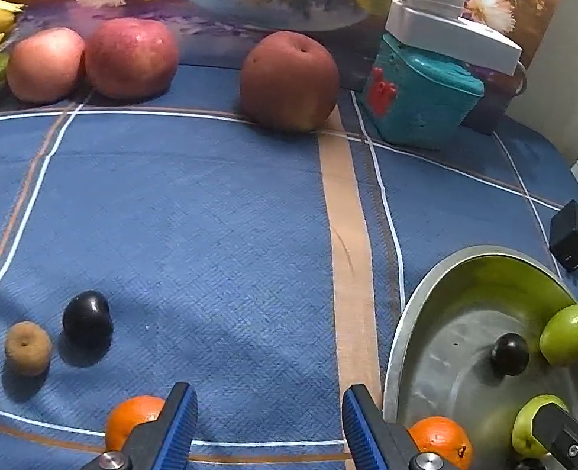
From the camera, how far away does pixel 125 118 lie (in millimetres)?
252

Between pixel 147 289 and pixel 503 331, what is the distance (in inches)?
9.51

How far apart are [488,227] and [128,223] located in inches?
11.11

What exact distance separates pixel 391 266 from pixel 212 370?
0.127 metres

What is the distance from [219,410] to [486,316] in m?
0.192

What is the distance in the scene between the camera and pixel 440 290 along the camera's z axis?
198 mm

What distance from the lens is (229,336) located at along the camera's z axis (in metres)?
0.175

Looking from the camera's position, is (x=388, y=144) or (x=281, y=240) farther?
(x=388, y=144)

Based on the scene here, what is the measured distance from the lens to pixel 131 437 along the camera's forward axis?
0.079 metres

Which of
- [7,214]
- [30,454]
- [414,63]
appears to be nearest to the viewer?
[30,454]

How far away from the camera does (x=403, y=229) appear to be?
247 millimetres

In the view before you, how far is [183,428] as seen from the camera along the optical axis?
0.310 ft

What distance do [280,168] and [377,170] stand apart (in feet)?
0.261

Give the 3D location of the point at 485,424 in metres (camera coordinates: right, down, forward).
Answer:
(0.128, 0.113, 0.183)

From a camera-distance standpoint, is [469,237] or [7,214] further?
[469,237]

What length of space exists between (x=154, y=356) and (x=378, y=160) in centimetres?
22.2

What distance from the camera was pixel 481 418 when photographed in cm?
18.5

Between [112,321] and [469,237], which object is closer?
[112,321]

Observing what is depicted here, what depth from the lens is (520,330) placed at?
0.232 metres

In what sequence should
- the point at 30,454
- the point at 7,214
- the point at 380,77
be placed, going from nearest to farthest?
the point at 30,454 → the point at 7,214 → the point at 380,77

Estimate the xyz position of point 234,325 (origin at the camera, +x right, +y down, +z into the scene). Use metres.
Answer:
(-0.028, 0.046, 0.178)

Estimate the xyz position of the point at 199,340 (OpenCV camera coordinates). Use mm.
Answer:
(-45, 52, 171)

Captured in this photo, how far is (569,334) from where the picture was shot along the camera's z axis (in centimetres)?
19.7
